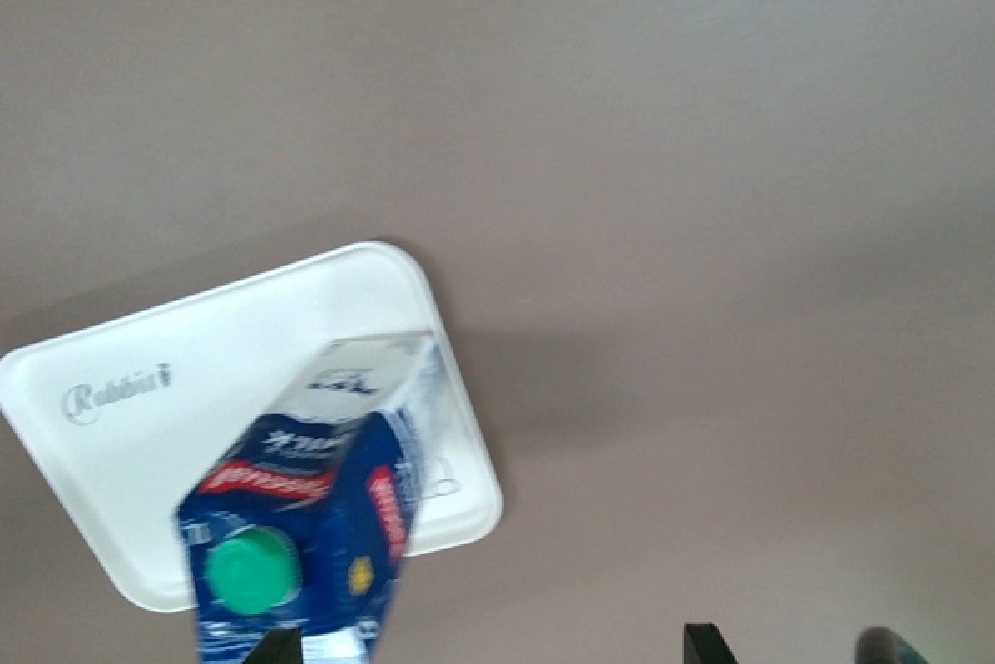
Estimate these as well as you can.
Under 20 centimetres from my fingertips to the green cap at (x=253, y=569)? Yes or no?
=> yes
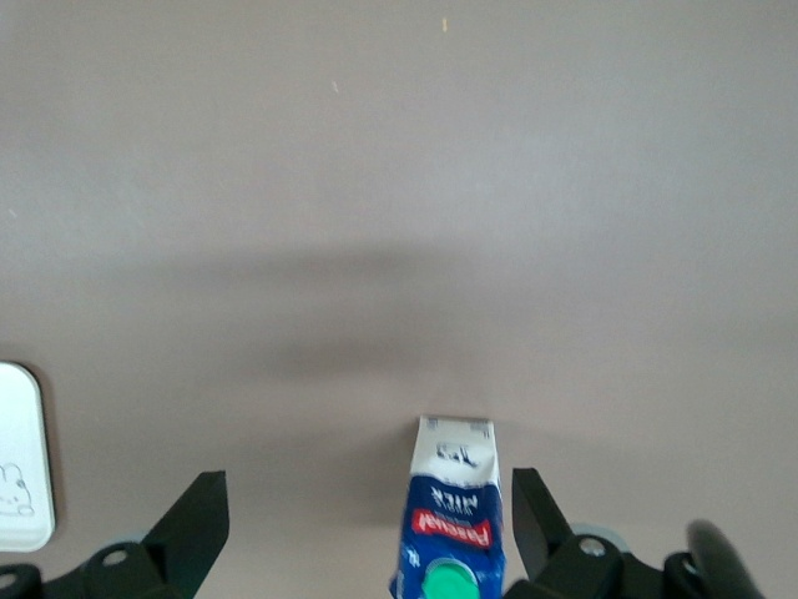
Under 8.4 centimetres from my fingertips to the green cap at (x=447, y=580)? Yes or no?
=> no
